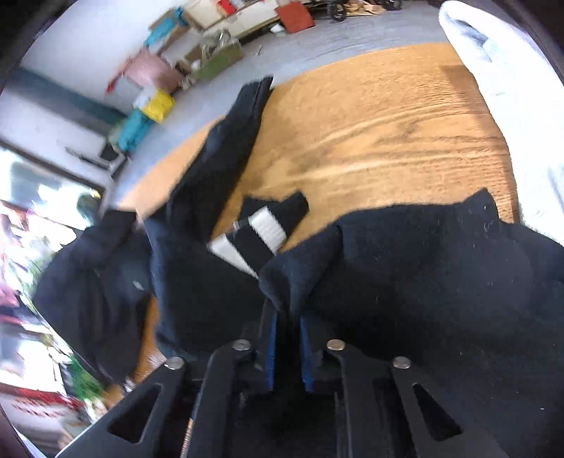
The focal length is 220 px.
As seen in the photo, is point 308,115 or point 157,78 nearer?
point 308,115

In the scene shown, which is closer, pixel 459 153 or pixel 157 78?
pixel 459 153

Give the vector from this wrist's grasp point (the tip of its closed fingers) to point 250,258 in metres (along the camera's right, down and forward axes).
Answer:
(-0.025, -0.025, 0.026)

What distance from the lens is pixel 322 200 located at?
0.148m

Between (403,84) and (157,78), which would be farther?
(157,78)

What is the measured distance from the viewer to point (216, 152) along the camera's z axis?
18.9 centimetres

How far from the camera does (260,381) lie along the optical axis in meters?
0.060

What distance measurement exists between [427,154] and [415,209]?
0.145 ft

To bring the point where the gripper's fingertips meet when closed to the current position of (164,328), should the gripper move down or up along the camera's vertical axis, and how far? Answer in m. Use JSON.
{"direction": "down", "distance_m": 0.027}

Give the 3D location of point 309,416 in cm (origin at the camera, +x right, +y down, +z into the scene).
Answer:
(1.4, 9.4, 8.9)

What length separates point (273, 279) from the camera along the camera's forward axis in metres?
0.120

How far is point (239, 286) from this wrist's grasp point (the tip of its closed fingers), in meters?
0.038

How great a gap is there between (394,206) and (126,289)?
296 mm

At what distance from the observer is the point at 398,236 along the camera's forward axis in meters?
0.105

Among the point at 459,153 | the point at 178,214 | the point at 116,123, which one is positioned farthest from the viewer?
the point at 116,123

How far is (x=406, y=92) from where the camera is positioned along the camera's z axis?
0.404 feet

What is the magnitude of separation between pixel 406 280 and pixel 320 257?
49 mm

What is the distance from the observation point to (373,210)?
118 millimetres

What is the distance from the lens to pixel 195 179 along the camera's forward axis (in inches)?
7.21

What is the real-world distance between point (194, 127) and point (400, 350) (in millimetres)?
1472

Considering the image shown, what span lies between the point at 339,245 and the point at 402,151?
7.9 cm

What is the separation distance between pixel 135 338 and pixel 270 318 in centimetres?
24.9

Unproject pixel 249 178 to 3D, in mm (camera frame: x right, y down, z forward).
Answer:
(-29, -57, 186)

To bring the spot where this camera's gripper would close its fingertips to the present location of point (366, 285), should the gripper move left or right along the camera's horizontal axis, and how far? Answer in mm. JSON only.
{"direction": "right", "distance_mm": 43}

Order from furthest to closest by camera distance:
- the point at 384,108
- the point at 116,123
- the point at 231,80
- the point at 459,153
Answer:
the point at 116,123
the point at 231,80
the point at 384,108
the point at 459,153

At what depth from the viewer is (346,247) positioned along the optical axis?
11.7 cm

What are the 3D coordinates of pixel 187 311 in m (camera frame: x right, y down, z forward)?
(-0.068, 0.049, 0.140)
